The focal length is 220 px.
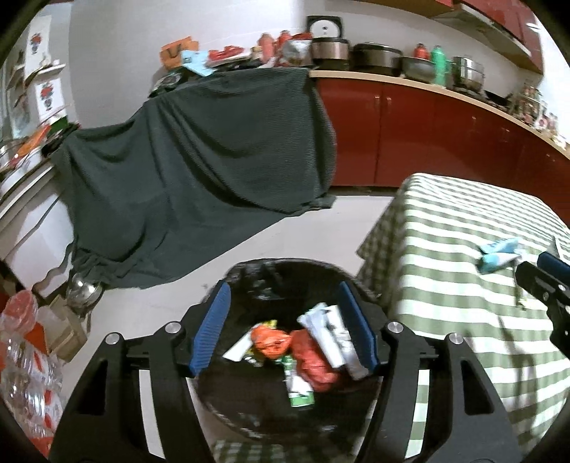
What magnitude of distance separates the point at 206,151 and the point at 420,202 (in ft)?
3.774

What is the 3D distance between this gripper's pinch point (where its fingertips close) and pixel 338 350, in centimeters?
15.2

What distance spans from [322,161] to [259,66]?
0.662 meters

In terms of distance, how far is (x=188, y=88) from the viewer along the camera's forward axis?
958 mm

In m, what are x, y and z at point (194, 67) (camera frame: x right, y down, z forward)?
(-0.552, -1.001, 0.986)

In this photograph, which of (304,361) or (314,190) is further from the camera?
(314,190)

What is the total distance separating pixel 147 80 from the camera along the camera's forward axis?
4.162ft

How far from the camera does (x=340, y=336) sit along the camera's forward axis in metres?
0.233

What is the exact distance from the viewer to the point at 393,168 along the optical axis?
1.178 m

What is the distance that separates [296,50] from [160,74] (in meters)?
1.198

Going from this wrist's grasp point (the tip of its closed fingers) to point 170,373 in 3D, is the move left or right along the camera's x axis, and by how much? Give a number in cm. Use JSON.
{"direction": "left", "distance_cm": 3.5}

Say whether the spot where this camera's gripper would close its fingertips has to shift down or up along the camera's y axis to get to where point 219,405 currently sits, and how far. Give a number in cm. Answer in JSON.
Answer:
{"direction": "down", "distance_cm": 13.1}

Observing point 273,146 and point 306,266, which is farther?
point 273,146

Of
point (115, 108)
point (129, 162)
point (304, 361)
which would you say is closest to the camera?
point (304, 361)

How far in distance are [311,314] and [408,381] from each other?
24.6 cm

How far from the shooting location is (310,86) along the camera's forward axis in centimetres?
93.6

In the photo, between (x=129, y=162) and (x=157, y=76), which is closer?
(x=129, y=162)

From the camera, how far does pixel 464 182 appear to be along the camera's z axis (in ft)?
1.155

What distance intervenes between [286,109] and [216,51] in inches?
26.03

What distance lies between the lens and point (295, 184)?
1.233 metres

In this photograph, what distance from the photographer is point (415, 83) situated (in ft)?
2.708

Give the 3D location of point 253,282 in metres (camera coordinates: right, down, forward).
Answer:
(-0.041, 0.066, 0.273)

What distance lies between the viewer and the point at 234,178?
47.72 inches

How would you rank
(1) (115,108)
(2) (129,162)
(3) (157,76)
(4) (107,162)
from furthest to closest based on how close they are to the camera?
(1) (115,108)
(3) (157,76)
(2) (129,162)
(4) (107,162)

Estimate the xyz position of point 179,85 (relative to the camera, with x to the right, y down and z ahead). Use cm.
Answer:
(-64.5, -89.1, 101.8)

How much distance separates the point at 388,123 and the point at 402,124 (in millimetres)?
86

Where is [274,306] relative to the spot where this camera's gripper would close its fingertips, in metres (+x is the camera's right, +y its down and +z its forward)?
(-0.014, 0.071, 0.163)
